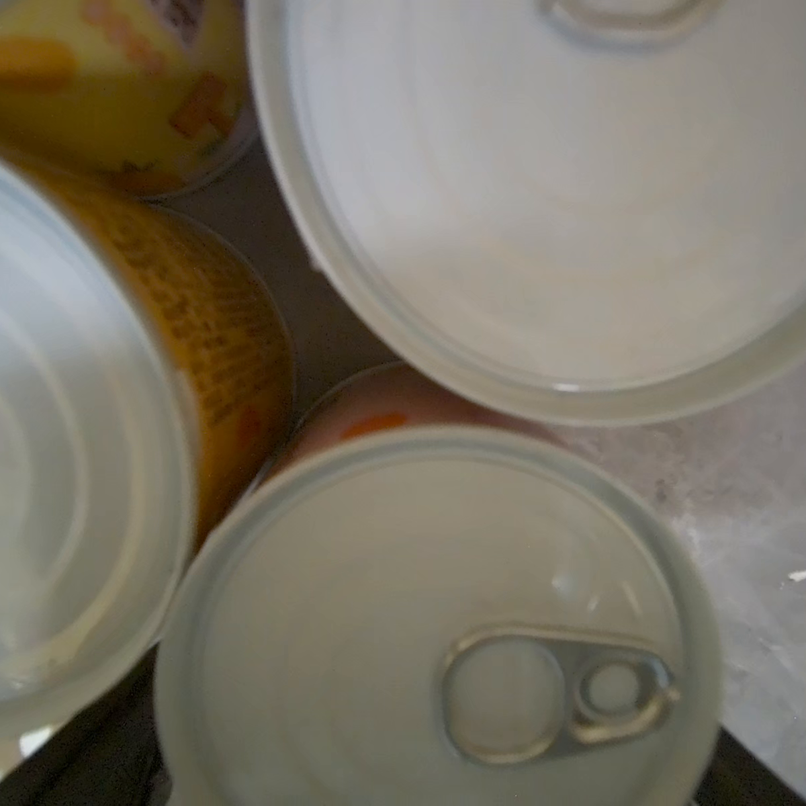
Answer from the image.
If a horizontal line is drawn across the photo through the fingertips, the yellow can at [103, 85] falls above it.
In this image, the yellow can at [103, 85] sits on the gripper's left.
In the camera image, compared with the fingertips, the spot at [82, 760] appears lower.
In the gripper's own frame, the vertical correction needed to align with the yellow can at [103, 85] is 9.6 cm up.
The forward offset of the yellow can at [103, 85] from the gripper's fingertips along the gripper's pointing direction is 0.9 cm.
